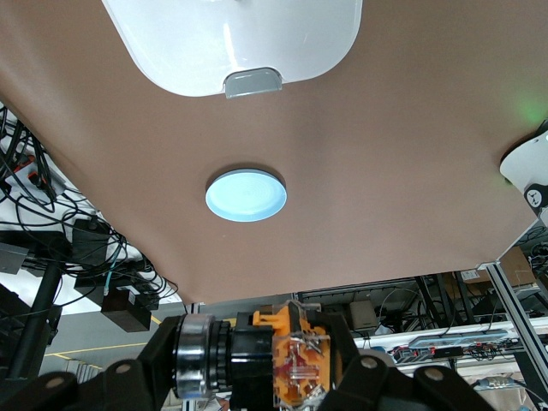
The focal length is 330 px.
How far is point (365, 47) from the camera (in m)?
0.511
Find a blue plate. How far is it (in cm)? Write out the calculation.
Pixel: (246, 195)
Opposite edges: (205, 195), (287, 195)
Size in the image = 287 - 205 = 82 px
Physical size ~ 18.8 cm
Distance from the camera = focal length * physical size / size in the image = 330 * 18.8 / 82 = 75.7 cm
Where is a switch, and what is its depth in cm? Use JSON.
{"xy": [295, 354], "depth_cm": 13.6}
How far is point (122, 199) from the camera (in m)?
0.774
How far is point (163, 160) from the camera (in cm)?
67.8
